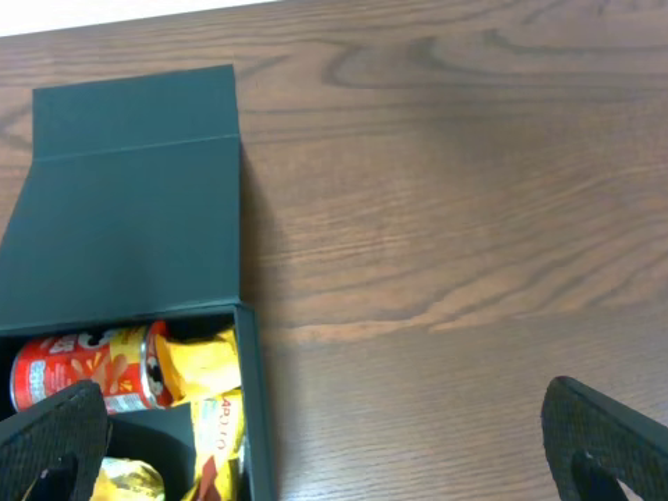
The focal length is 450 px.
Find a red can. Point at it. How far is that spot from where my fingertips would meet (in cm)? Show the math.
Where the fingertips would meet: at (316, 414), depth ≈ 9.5 cm
Red can: at (109, 356), depth ≈ 33.1 cm
Ahead = object depth - fingertip depth = 33.1 - 9.5 = 23.6 cm
Right of the fingertips ≈ -15.3 cm
Down from the fingertips ≈ 4.5 cm
Total distance = √(ahead² + right² + down²) = √(23.6² + (-15.3)² + 4.5²) = 28.5 cm
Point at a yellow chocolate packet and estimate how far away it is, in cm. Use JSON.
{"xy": [217, 412], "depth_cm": 36.6}
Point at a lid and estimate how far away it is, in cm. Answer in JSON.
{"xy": [118, 251], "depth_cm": 35.9}
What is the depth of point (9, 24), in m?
0.457
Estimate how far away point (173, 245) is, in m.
0.358
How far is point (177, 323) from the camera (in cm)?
39.4
